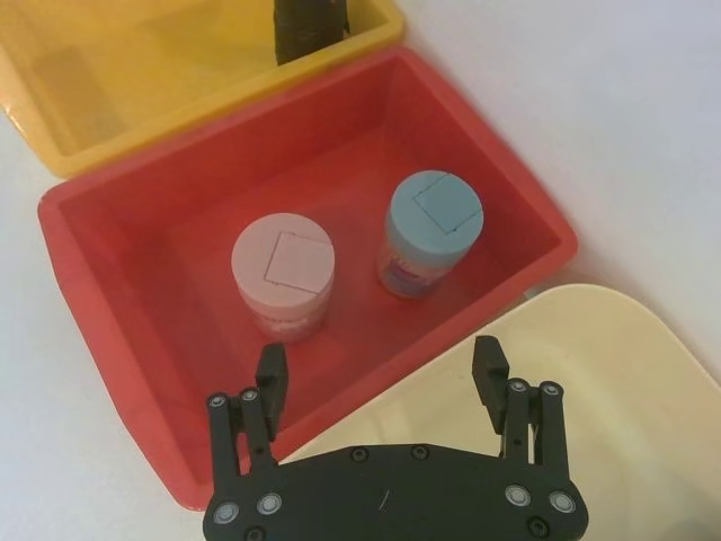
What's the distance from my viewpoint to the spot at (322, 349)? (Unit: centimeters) Close to 27.6 cm.
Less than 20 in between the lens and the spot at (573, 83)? Yes
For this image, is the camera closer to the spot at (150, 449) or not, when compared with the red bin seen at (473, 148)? Yes
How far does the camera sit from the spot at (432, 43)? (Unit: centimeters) It's about 29.0 cm away.
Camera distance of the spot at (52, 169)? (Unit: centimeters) Somewhere near 23.2 cm.
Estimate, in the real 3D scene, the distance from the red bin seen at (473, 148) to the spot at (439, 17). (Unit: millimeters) It comes to 88 mm.
